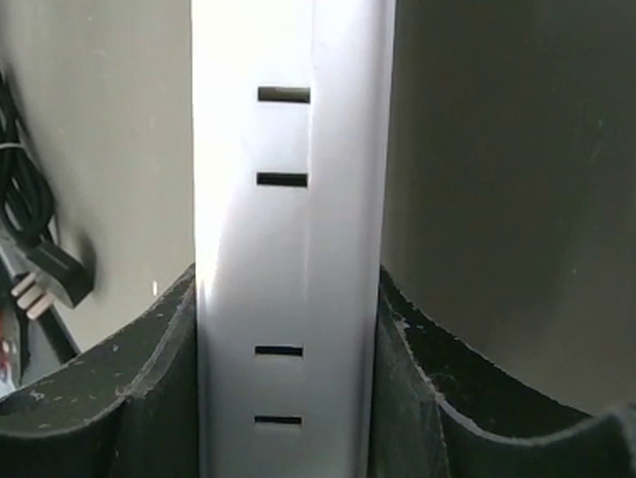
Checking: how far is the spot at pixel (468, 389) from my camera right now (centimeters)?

around 8.6 cm

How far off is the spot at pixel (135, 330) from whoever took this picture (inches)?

around 4.1 in

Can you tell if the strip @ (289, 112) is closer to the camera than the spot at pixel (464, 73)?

yep

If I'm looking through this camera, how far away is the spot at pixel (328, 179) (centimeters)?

around 10.4 cm

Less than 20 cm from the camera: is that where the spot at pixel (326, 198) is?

yep

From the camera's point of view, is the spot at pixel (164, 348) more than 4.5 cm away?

yep

